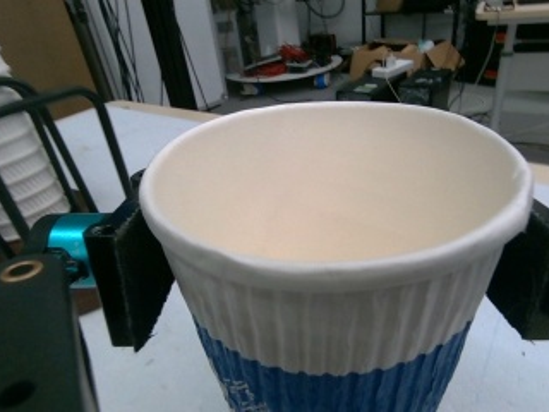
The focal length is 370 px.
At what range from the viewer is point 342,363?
0.199 ft

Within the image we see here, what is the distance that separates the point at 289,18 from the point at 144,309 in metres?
3.34

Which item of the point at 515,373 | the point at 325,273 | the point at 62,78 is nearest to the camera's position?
the point at 325,273

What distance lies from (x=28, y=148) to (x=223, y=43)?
292.8 cm

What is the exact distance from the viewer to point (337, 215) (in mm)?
106

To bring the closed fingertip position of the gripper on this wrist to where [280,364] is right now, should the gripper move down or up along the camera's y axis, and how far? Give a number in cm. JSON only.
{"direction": "down", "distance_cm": 2.1}

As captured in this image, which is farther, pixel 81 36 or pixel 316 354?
pixel 81 36

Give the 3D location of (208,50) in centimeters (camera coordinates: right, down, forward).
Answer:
(-41.2, -97.2, 234.3)

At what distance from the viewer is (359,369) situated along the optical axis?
6.2 centimetres

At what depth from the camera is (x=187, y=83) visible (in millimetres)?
1448

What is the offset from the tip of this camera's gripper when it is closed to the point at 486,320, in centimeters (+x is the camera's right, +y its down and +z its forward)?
(10.0, 5.4, 8.1)

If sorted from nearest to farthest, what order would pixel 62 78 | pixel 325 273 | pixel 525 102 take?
pixel 325 273 → pixel 62 78 → pixel 525 102

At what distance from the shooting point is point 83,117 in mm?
624

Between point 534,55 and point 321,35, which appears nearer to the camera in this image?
point 534,55

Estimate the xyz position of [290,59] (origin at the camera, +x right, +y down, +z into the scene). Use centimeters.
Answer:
(13.0, -115.8, 293.4)

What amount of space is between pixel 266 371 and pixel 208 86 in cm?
251.2

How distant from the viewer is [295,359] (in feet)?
0.20

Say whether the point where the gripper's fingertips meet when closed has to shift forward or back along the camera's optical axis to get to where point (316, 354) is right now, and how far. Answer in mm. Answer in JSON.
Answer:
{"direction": "back", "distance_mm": 52}

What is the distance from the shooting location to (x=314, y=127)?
0.10 metres

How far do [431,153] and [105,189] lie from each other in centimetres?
36.2

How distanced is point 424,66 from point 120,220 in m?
2.58

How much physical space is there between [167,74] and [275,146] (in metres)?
1.45

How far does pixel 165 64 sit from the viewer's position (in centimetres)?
139.3

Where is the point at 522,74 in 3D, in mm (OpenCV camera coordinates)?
(1005, -532, 1463)

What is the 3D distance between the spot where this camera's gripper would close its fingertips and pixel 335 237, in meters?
0.006

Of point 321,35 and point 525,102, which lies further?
point 321,35

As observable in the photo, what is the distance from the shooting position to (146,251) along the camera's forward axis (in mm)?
84
